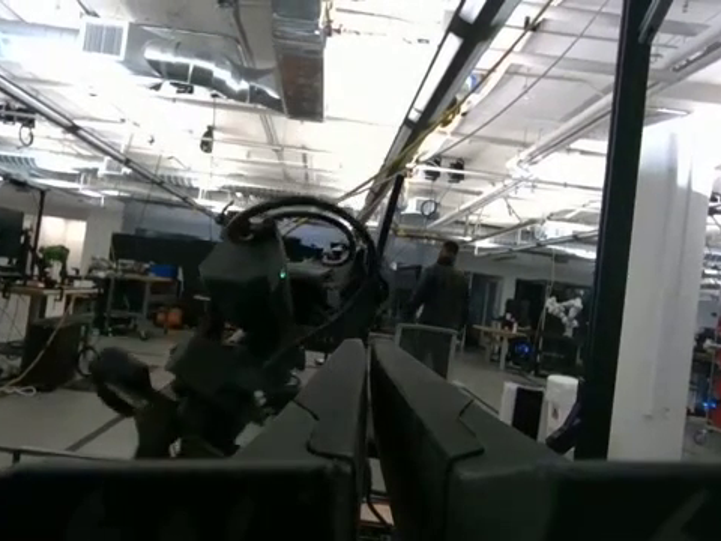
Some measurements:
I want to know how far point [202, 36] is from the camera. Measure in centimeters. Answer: about 354.1 cm
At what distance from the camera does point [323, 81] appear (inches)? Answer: about 140.6 in
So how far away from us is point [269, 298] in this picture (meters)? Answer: about 0.361 m
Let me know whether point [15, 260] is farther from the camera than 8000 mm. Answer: nope
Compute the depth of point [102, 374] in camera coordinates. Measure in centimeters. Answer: about 34.9 cm
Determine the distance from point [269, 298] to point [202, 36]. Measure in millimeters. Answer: about 3802 mm
